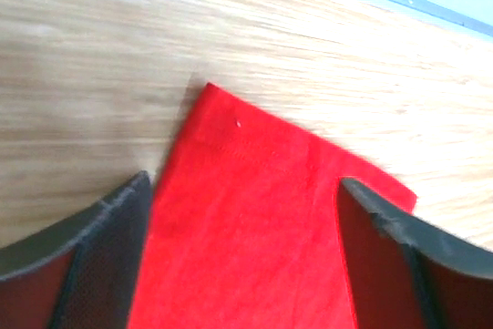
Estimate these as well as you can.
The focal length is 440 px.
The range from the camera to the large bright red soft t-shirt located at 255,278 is 7.4 inches.
